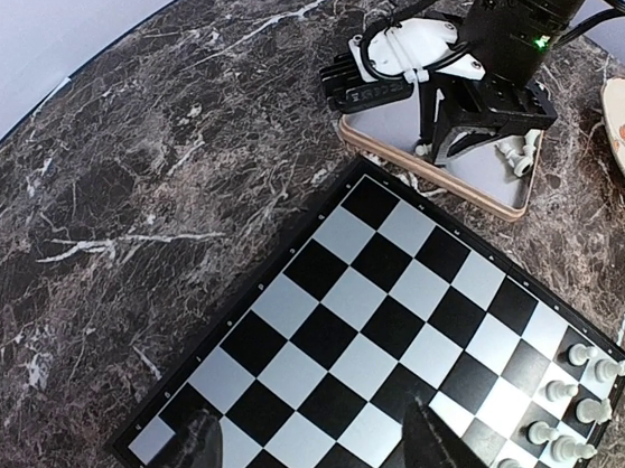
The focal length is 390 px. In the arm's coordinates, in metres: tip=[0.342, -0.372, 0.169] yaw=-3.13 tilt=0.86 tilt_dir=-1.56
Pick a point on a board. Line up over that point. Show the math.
Board: pixel (386, 309)
Spot straight below the gripper: (312, 409)
Offset right in the image ≈ 0.049 m
Offset up in the image ≈ 0.062 m
Image right, in the arm's axes = (cos(yaw), sin(yaw)) = (cos(-3.13), sin(-3.13)) = (-1.000, -0.012)
Image up, in the arm's axes = (-sin(yaw), cos(yaw)) = (0.012, -1.000)
Move = offset right * image right + offset up * image up = 0.049 * (-1.000, -0.012) + 0.062 * (0.012, -1.000) = (-0.048, -0.063) m
New position = tip + move = (0.342, -0.372) + (-0.048, -0.063) = (0.294, -0.435) m
Length of the move = sqrt((-0.048)^2 + (-0.063)^2) = 0.079 m
Lined up to begin with (within 0.02 m)? 0.079 >= 0.02, so no
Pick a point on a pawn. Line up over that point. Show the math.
Pawn: pixel (580, 354)
Spot straight below the gripper: (312, 409)
Offset right in the image ≈ 0.190 m
Offset up in the image ≈ 0.015 m
Image right, in the arm's axes = (cos(yaw), sin(yaw)) = (cos(-3.13), sin(-3.13)) = (-1.000, -0.012)
Image up, in the arm's axes = (-sin(yaw), cos(yaw)) = (0.012, -1.000)
Move = offset right * image right + offset up * image up = 0.190 * (-1.000, -0.012) + 0.015 * (0.012, -1.000) = (-0.190, -0.017) m
New position = tip + move = (0.342, -0.372) + (-0.190, -0.017) = (0.152, -0.389) m
Length of the move = sqrt((-0.190)^2 + (-0.017)^2) = 0.191 m
Lined up to begin with (within 0.02 m)? 0.191 >= 0.02, so no
